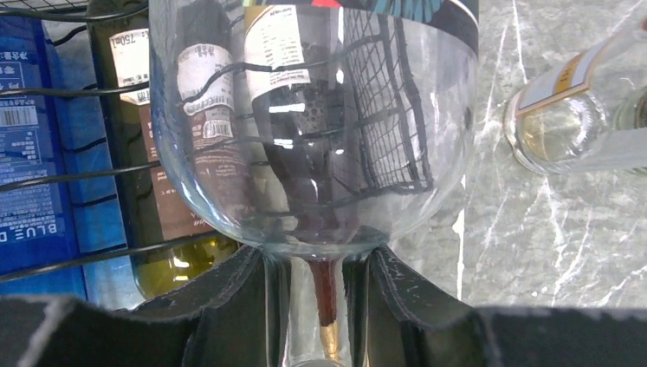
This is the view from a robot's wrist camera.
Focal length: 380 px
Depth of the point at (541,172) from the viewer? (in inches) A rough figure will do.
Looks like 12 in.

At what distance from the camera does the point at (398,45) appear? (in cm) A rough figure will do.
About 9 cm from the camera.

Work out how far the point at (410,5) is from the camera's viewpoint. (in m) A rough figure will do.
It's roughly 0.09 m from the lens.

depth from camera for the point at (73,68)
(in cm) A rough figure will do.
Depth: 29 cm.

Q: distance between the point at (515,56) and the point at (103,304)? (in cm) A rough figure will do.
It comes to 40 cm.

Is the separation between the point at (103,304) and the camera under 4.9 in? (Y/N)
N.

